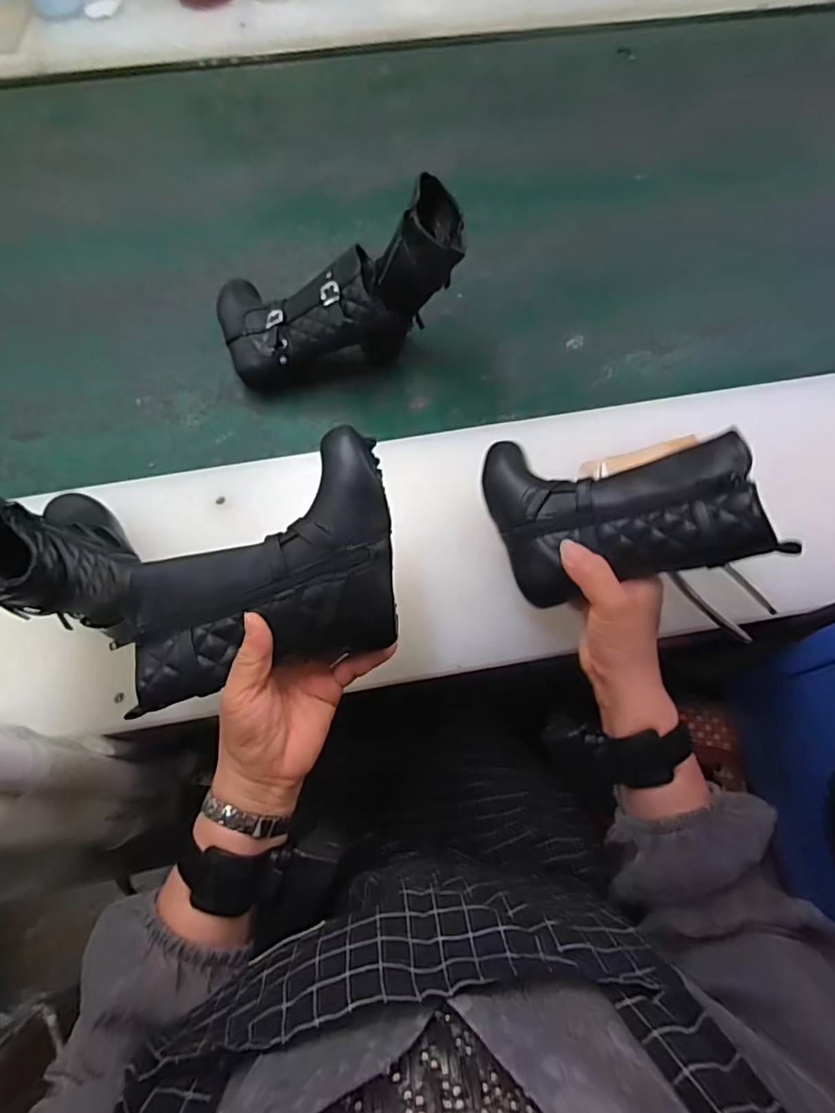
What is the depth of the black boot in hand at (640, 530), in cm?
42.5
